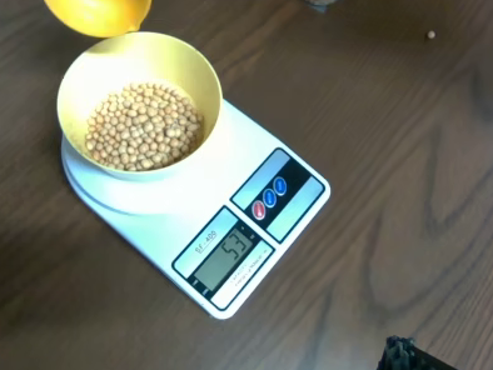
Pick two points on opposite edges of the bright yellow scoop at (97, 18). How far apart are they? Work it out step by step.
Real size ≈ 5.3 cm
Edges: (58, 18), (144, 18)
Apparent size = 144 − 58 = 86 px
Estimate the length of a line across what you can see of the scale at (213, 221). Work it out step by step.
Real size ≈ 14.9 cm
Edges: (133, 244), (243, 114)
Apparent size = √((243 − 133)² + (244 − 114)²) = 170 px
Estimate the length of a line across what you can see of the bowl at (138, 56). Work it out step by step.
Real size ≈ 11.8 cm
Edges: (58, 106), (220, 106)
Apparent size = 220 − 58 = 162 px
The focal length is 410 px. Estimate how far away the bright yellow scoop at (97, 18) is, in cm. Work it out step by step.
Depth = focal length × real size / apparent size = 410 × 5.3 / 86 = 25.3 cm
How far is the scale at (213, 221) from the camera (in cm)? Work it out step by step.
Depth = focal length × real size / apparent size = 410 × 14.9 / 170 = 35.9 cm
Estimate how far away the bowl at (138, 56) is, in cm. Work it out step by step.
Depth = focal length × real size / apparent size = 410 × 11.8 / 162 = 29.9 cm
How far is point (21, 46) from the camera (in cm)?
40.8
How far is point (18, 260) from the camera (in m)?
0.336
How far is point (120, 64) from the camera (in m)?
0.323
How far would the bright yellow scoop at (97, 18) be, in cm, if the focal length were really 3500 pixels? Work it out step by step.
Depth = focal length × real size / apparent size = 3500 × 5.3 / 86 = 215.7 cm
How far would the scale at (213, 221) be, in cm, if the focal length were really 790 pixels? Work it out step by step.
Depth = focal length × real size / apparent size = 790 × 14.9 / 170 = 69.2 cm
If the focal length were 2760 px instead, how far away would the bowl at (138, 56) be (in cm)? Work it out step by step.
Depth = focal length × real size / apparent size = 2760 × 11.8 / 162 = 201.0 cm
